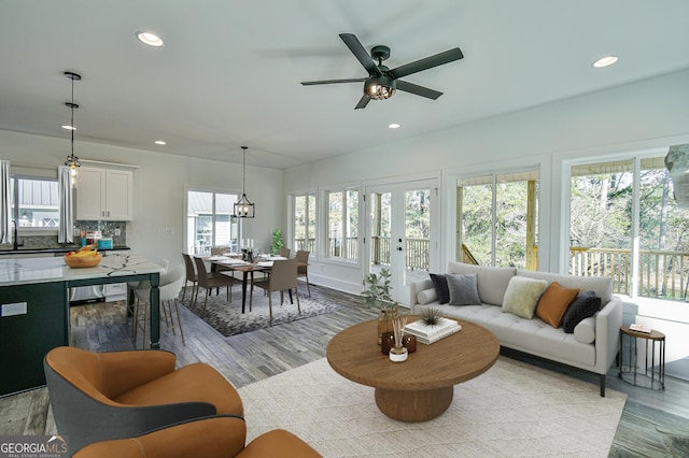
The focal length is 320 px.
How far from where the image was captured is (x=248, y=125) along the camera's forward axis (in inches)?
179

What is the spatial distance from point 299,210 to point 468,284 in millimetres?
4994

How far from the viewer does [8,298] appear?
97.0 inches

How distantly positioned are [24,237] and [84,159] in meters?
1.53

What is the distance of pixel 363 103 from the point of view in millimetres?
2855

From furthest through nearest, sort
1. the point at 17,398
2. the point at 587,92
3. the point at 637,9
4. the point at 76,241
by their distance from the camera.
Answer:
the point at 76,241 > the point at 587,92 > the point at 17,398 > the point at 637,9

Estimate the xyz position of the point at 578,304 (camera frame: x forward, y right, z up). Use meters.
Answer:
(2.82, 2.09, -0.68)

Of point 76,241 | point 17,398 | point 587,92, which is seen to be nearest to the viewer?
point 17,398

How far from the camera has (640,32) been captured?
7.61ft

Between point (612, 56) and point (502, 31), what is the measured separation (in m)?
1.15

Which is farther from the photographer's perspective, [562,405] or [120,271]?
[120,271]

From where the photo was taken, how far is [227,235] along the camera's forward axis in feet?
24.1

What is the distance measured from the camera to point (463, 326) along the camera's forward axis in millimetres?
2773

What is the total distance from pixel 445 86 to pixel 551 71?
0.94 meters

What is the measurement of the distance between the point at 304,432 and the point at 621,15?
3514mm

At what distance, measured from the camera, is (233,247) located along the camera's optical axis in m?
7.34

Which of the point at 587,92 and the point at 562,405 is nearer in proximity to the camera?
the point at 562,405

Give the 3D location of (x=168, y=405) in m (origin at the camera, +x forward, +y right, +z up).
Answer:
(1.31, -0.73, -0.74)

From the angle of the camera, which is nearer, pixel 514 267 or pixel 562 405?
pixel 562 405

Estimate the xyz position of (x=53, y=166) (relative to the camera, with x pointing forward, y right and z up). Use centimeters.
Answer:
(523, -483, 105)

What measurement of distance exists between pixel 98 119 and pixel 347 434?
4.98 m

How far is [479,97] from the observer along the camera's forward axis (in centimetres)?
353

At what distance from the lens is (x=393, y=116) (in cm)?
420
